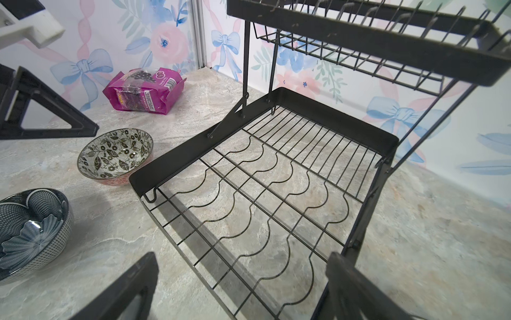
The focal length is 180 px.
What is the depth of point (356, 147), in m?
0.432
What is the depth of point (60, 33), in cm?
20.2
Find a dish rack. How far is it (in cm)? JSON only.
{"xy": [263, 189], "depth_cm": 33.6}
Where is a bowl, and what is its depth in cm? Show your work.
Location: (36, 216)
Edge pixels: (36, 188), (36, 269)
Span in pixels = 269 - 188 = 81 px
Actual span ≈ 11.2 cm
Distance from the camera = focal length * actual span / span in pixels = 180 * 11.2 / 81 = 24.9 cm
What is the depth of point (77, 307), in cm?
22.0
